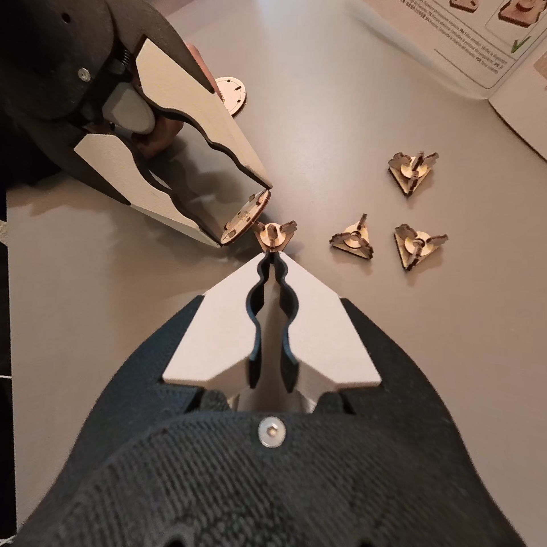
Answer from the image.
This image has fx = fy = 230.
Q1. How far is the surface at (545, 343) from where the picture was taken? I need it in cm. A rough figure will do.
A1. 14

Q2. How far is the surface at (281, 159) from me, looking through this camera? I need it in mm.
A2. 204

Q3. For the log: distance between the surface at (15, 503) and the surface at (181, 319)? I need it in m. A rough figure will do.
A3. 0.28

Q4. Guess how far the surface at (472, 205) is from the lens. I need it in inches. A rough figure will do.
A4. 6

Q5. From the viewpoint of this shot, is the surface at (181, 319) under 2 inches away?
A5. no

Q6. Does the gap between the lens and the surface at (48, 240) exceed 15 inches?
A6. no

